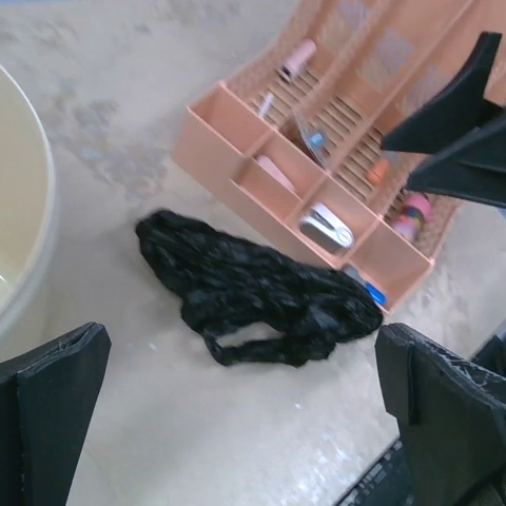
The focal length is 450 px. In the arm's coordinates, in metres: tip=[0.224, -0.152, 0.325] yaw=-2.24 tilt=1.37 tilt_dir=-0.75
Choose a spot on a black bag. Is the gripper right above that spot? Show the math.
Black bag: at (240, 285)
Spot straight below the gripper: (128, 451)
Gap right in the image ≈ 0.077 m
Gap up in the image ≈ 0.149 m
Image right, in the arm's axes = (cos(yaw), sin(yaw)) = (cos(-2.24), sin(-2.24)) = (-0.620, -0.784)
Image up, in the arm's axes = (-sin(yaw), cos(yaw)) = (0.784, -0.620)
Move = gap right × image right + gap up × image up = 0.077 × (-0.620, -0.784) + 0.149 × (0.784, -0.620) = (0.069, -0.153) m
Goal = tip + move = (0.224, -0.152) + (0.069, -0.153) = (0.293, -0.305) m
Distance to move = √(0.069² + (-0.153)²) = 0.168 m
Lined up (within 0.02 m)? 0.168 ≥ 0.02, so no
